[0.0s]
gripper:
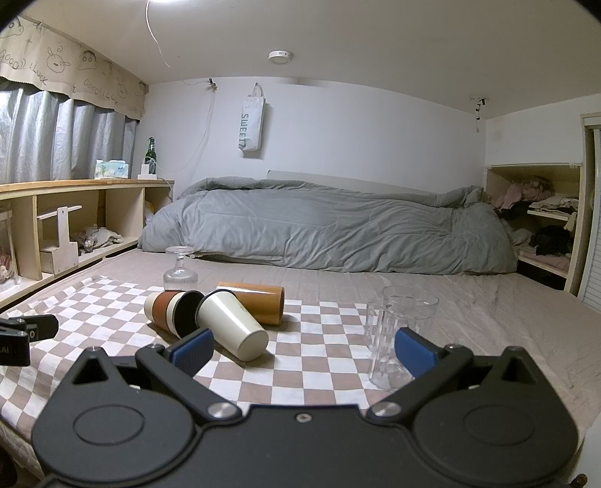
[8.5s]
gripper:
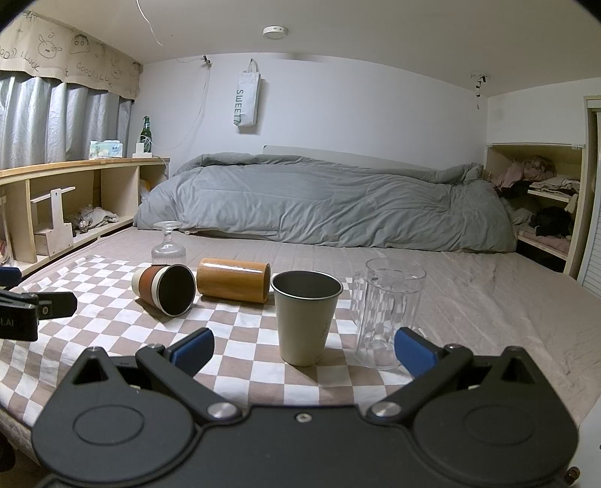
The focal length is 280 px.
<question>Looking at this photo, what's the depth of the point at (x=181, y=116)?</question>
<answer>That's 1.33 m.</answer>
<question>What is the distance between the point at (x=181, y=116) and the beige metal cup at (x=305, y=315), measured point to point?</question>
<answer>It comes to 1.54 m.</answer>
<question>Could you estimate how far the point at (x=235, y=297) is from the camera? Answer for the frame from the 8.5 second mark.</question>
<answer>The camera is 0.46 m from the point at (x=235, y=297).</answer>
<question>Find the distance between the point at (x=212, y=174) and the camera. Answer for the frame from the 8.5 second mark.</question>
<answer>It's about 1.21 m away.</answer>
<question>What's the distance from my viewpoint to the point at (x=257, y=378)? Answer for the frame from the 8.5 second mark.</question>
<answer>Roughly 0.30 m.</answer>
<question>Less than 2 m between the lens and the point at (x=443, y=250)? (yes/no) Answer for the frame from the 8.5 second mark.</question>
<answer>yes</answer>
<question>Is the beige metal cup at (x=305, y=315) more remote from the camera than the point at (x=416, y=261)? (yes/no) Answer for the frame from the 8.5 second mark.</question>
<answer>no</answer>
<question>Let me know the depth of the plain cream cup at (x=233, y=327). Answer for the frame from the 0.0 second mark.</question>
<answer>The plain cream cup at (x=233, y=327) sits about 0.38 m away.</answer>
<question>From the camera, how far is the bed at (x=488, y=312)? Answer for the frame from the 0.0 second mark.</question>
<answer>0.78 m.</answer>
